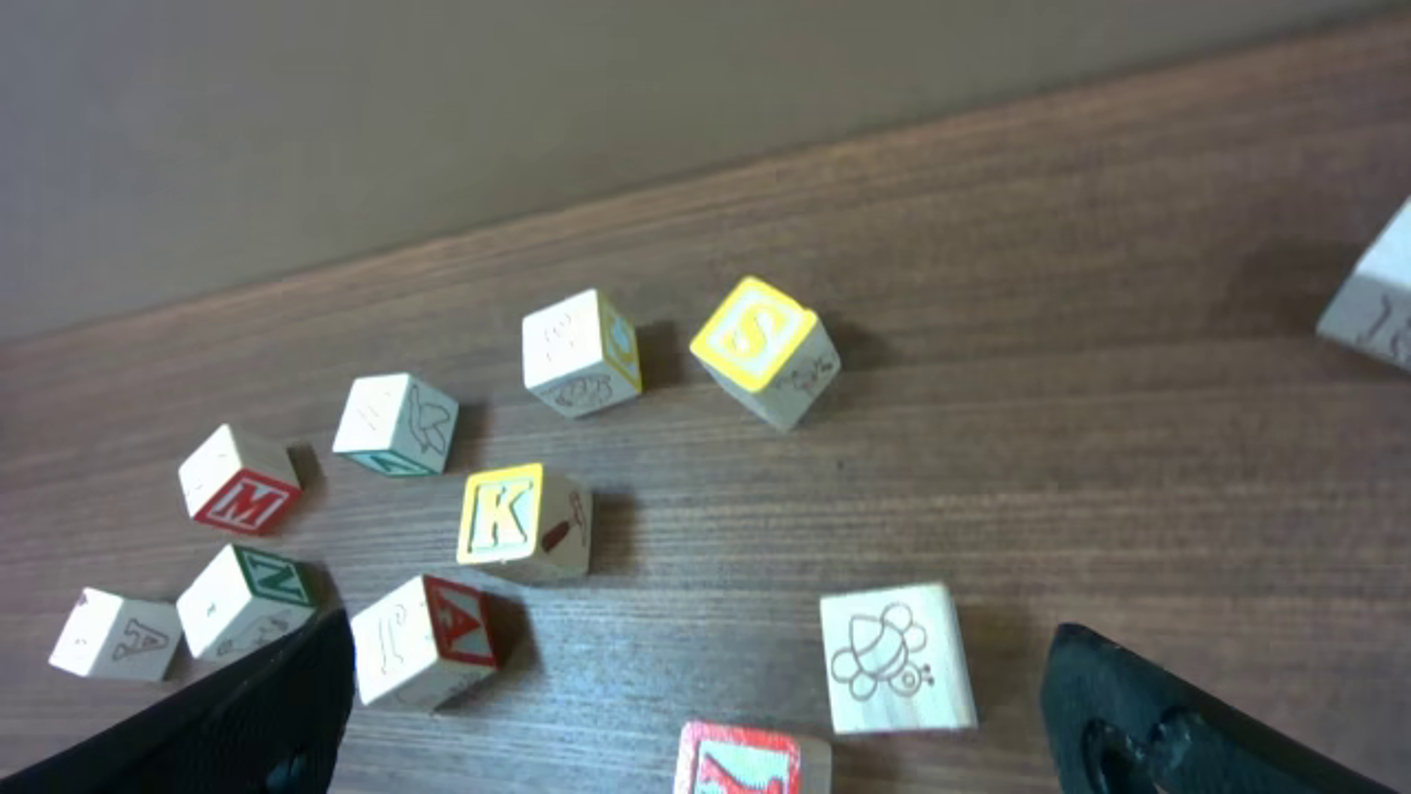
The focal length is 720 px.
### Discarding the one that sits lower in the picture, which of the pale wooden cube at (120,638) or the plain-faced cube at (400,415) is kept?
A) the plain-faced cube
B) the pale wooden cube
A

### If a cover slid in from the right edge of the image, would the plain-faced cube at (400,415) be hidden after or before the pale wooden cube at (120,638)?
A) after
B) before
B

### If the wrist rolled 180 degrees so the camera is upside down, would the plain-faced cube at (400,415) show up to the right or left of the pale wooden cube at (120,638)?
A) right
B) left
B

